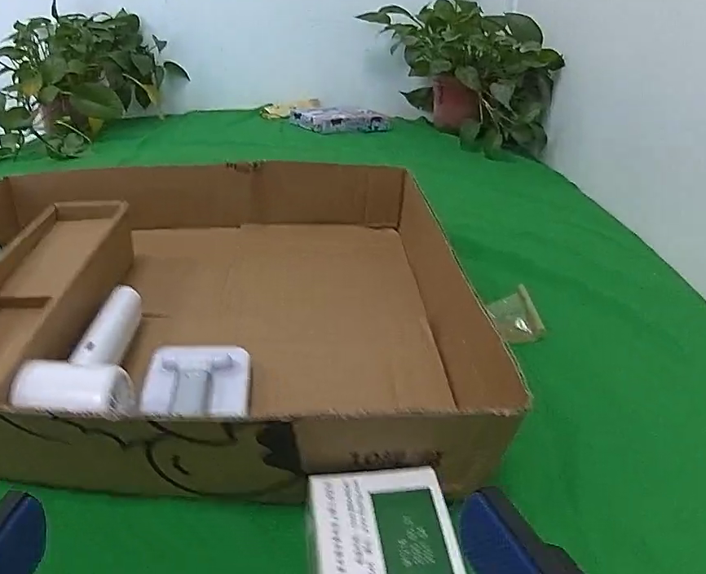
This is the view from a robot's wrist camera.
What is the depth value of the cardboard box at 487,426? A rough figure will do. About 0.23 m.
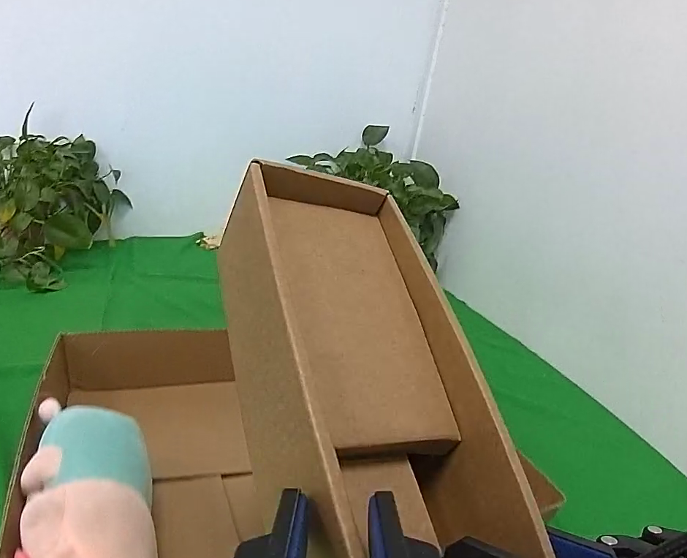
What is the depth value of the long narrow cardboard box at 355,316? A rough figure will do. About 0.18 m.
